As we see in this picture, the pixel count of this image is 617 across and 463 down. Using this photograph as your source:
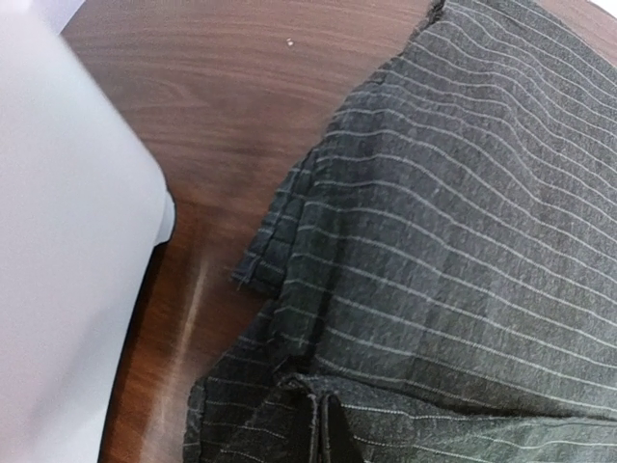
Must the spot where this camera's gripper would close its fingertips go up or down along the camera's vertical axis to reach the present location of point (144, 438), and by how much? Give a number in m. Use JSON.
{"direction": "down", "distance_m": 0.046}

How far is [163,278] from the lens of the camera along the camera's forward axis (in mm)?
143

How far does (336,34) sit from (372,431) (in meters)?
0.20

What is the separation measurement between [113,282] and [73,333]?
0.97 inches

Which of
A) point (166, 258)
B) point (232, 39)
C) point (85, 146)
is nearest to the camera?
point (85, 146)

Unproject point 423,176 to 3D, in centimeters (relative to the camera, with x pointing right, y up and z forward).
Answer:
(4.5, 2.7, 12.9)

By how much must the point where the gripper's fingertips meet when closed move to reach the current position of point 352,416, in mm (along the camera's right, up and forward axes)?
(12, -13, 17)

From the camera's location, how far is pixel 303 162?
14.5cm

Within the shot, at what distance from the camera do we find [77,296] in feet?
0.27

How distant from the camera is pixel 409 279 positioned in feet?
0.41

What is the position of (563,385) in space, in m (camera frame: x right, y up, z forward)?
(0.120, -0.070, 0.115)

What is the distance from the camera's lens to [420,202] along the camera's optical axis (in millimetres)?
127

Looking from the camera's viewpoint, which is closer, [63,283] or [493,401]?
[63,283]

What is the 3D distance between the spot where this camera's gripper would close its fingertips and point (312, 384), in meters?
0.02

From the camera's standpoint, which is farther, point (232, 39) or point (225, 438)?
point (232, 39)

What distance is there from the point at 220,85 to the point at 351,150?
0.293 ft

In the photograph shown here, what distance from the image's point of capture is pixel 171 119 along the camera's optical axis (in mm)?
160

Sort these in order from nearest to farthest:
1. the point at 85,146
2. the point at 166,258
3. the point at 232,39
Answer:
the point at 85,146
the point at 166,258
the point at 232,39

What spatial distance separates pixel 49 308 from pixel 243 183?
10.2cm

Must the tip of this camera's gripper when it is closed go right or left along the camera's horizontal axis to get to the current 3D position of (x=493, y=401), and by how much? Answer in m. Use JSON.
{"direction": "right", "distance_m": 0.077}

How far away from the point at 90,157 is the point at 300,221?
86mm

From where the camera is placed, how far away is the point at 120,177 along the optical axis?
0.09 metres

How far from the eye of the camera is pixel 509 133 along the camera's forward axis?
140mm

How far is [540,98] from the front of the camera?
14.4cm

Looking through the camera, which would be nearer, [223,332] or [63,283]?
[63,283]

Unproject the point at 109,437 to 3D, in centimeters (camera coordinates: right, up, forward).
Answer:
(-11.0, -10.5, 12.7)

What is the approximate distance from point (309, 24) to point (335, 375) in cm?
19.2
